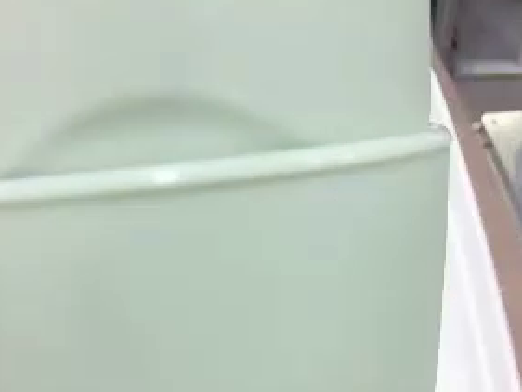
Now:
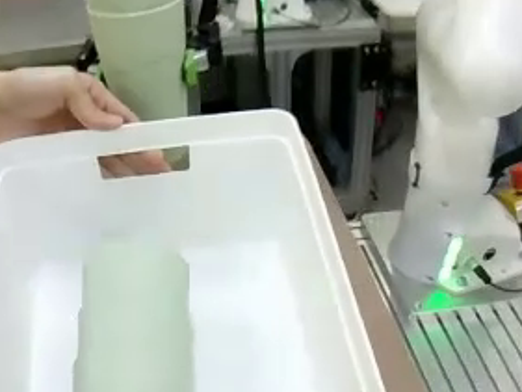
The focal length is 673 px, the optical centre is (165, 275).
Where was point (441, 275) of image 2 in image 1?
out of view
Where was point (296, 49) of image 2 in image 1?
out of view
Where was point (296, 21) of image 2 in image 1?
out of view
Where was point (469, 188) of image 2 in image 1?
out of view
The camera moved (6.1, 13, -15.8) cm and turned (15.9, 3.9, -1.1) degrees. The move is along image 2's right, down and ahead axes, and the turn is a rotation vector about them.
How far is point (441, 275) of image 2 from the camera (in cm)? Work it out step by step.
Same point in image 1: out of view, so can't triangulate
Depth by eye: about 90.5 cm
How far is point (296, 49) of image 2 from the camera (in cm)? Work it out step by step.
Same point in image 1: out of view, so can't triangulate
Depth by eye: about 184.2 cm
